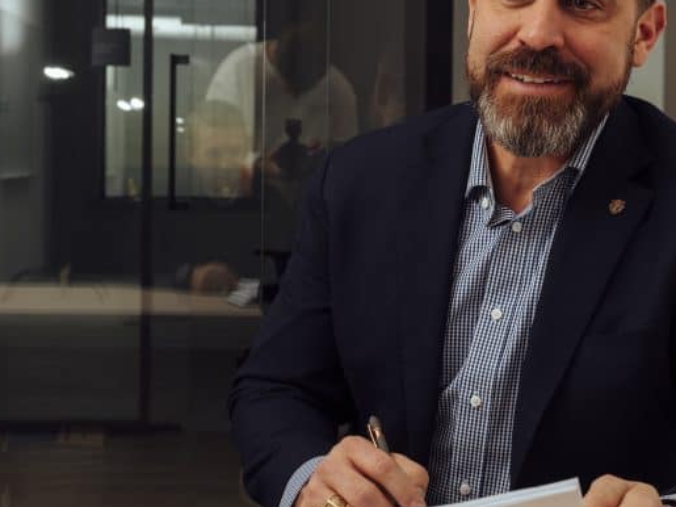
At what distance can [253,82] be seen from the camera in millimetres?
3373

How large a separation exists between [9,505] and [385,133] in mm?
1898

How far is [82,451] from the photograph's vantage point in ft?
11.4

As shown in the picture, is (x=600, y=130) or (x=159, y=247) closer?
(x=600, y=130)

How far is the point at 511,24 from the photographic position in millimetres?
1855

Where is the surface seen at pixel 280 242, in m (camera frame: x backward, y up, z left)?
(-3.42, 0.03, 0.14)

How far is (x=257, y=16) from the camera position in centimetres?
336

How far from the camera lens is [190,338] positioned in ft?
11.3

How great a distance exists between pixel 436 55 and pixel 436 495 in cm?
184

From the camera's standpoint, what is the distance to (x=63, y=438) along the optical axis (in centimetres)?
348

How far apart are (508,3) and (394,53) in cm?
161

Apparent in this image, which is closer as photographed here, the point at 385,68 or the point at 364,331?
the point at 364,331

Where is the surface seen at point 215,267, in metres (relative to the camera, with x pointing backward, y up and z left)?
(-3.42, -0.03, 0.30)

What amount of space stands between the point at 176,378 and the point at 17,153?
2.22 ft

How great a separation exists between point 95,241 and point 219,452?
61 cm

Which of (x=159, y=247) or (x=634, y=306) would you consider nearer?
(x=634, y=306)

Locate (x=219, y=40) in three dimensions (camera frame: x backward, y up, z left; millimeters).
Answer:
(-3353, 514, 284)

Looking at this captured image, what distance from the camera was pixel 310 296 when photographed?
1.91 meters

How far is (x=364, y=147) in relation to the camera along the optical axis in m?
2.00

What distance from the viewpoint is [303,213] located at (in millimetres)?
1985

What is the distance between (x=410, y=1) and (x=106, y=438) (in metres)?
1.32
